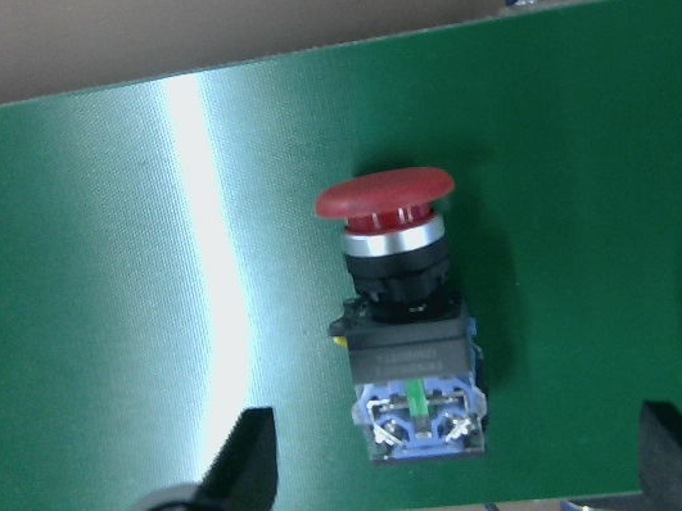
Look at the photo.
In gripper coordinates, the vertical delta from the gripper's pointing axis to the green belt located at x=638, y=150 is 7.1cm up.
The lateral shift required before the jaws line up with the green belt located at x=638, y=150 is 5.8cm right.
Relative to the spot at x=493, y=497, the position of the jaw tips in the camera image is higher.
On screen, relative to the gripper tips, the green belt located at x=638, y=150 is higher.
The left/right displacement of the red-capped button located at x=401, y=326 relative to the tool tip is 1.4cm left.
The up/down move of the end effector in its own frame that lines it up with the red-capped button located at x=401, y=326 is 2.2cm up.
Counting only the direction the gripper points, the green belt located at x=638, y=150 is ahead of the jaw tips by 2.9cm.
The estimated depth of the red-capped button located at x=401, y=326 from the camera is 16.6cm.
